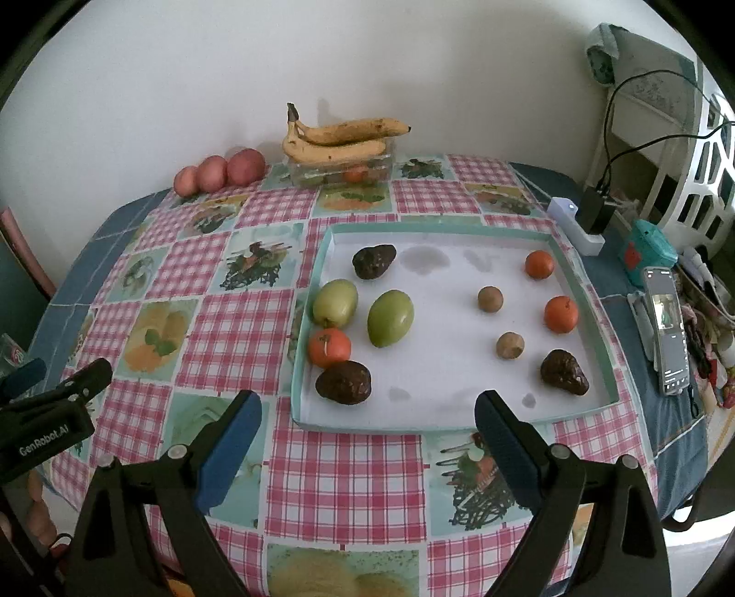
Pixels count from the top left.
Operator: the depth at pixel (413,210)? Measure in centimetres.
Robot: 37.8
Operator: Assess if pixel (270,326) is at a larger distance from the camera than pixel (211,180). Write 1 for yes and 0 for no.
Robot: 0
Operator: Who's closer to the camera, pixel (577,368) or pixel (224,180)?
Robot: pixel (577,368)
